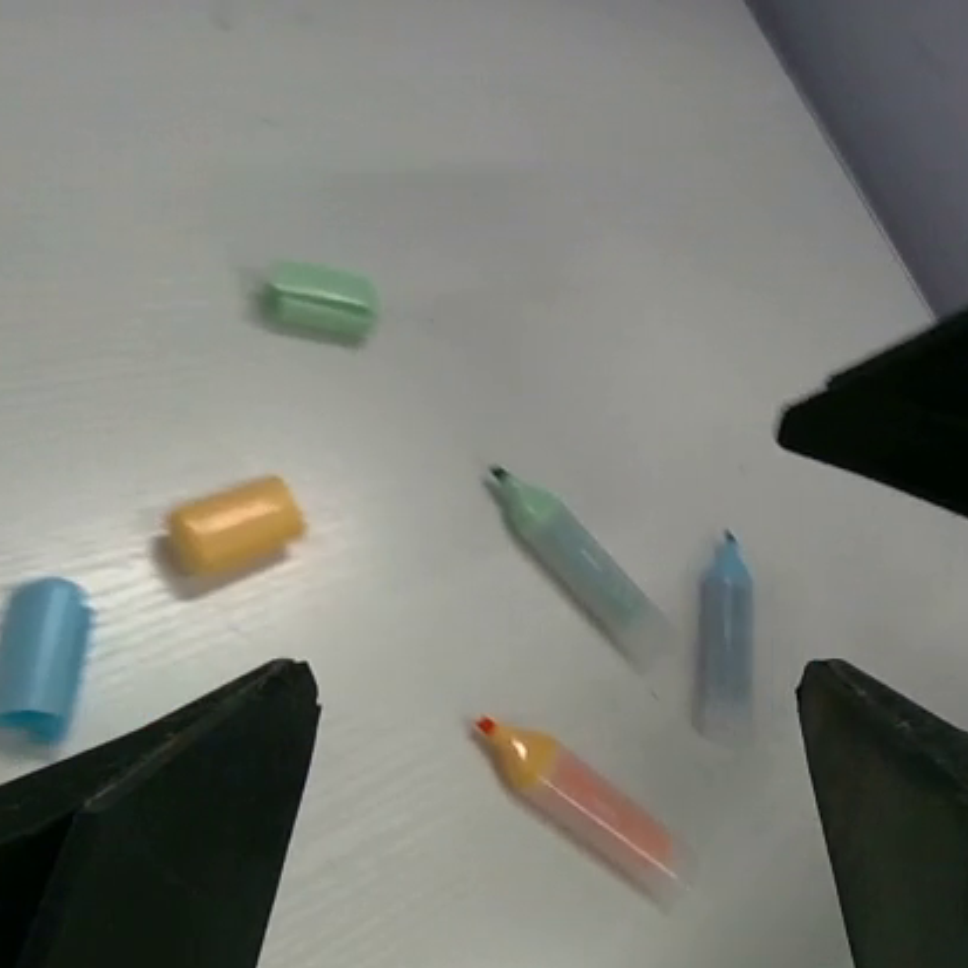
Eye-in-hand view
the blue cap @ (x=45, y=634) left-right offset from the jaws (centimetres) ... left 14
nearest fingertip candidate the orange marker @ (x=540, y=767) vs the blue marker @ (x=727, y=622) ... orange marker
the blue cap @ (x=45, y=634) ahead of fingertips along the tool axis (centimetres) ... 6
